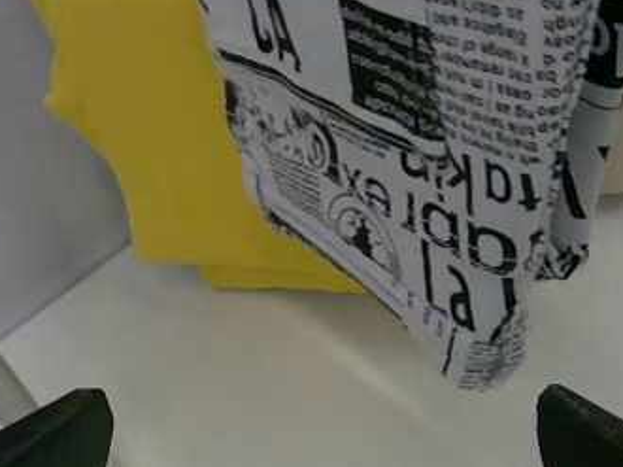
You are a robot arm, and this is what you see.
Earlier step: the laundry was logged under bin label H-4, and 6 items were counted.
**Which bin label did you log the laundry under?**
The laundry was logged under bin label H-4.

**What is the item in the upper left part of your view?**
A yellow cloth item

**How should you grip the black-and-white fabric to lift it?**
Pinch a loose fold gently

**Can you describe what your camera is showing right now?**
Two pieces of fabric, one plain and one patterned, are over a pale surface, with two dark gripper tips at the bottom corners.

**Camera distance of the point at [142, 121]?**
~48.1cm

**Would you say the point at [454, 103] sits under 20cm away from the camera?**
no

